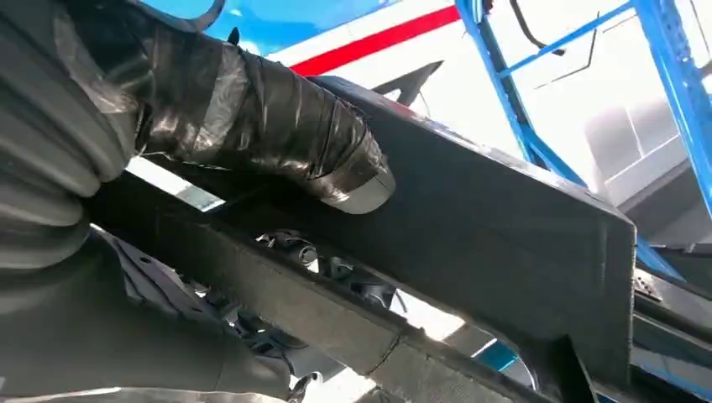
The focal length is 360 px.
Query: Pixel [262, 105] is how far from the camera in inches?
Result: 3.4 inches
